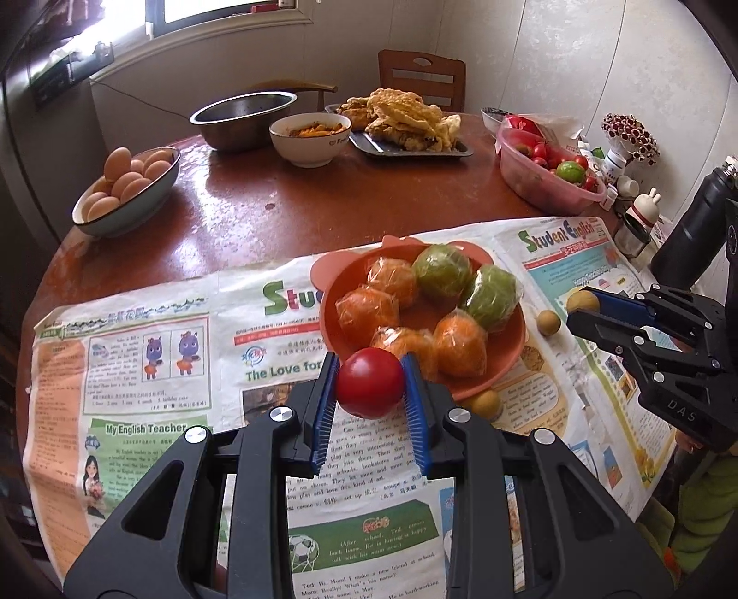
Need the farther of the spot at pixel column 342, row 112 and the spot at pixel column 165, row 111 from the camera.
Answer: the spot at pixel column 165, row 111
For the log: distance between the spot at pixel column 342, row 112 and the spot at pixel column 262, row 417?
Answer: 535 millimetres
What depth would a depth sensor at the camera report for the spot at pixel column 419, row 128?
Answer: 395 millimetres
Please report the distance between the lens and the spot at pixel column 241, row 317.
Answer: 206 millimetres
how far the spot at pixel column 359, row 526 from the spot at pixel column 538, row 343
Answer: 205 millimetres
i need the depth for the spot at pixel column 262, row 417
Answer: 75 millimetres
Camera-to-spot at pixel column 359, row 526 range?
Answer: 129 millimetres
